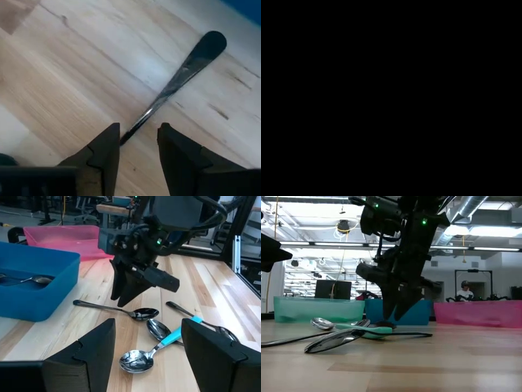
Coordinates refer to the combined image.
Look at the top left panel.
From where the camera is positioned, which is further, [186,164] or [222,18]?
[222,18]

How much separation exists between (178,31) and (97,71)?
2.60 inches

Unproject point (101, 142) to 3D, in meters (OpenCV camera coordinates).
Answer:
(-0.013, 0.019, 0.077)

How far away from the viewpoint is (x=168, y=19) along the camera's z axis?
5.41 inches

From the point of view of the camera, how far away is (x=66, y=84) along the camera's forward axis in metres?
0.133

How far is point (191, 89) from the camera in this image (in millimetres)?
132

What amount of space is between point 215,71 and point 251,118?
0.041 meters

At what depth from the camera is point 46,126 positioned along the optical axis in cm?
13.0

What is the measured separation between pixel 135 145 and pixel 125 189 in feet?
0.100

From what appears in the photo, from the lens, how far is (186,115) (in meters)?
0.131

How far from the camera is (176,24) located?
0.137m

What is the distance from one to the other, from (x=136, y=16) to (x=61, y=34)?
5.9 cm

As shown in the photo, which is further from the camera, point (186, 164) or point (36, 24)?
point (36, 24)

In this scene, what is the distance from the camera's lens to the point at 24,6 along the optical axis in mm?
139

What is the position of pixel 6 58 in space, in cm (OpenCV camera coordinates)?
(-9.5, -3.0, 13.5)

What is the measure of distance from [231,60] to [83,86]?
0.355ft

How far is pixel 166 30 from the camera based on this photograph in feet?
0.448

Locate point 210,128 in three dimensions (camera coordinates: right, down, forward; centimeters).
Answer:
(5.5, 2.1, 13.0)

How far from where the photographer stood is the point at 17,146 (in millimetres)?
128

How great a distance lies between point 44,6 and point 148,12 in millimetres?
81

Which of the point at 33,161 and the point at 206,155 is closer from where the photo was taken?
the point at 206,155
